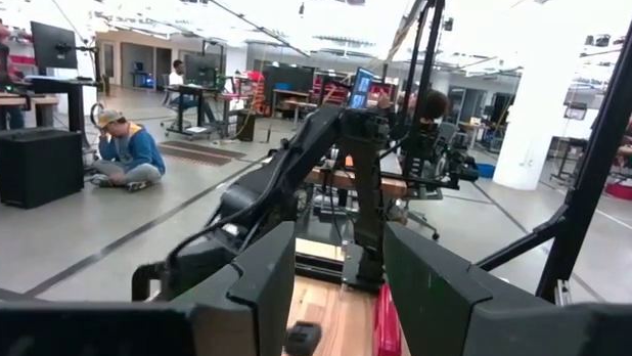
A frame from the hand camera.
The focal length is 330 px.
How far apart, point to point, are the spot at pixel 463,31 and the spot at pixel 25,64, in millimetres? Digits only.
5603
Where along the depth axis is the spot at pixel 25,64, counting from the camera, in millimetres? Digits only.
3457
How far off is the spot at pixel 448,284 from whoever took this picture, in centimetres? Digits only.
6.6
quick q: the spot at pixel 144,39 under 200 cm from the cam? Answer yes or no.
no
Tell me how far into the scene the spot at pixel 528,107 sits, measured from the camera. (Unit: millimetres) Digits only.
4674
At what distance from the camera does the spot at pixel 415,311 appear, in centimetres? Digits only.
8.1
